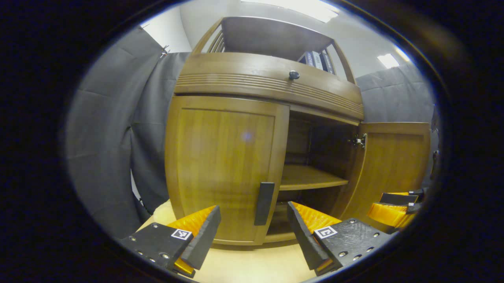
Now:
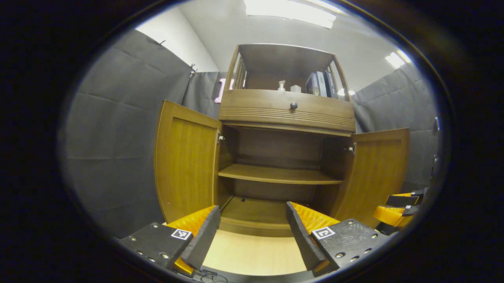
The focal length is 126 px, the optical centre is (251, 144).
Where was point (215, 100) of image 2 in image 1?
hidden
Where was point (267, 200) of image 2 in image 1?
hidden
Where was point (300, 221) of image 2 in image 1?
on the gripper
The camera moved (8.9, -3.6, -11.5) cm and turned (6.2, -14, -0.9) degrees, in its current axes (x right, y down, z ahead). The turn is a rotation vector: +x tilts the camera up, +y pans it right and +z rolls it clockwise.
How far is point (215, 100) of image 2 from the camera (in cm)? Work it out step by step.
In image 1: hidden, so can't triangulate
Depth by eye ~ 103.1 cm
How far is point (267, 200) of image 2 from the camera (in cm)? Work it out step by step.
In image 1: hidden, so can't triangulate
Depth by eye ~ 74.9 cm
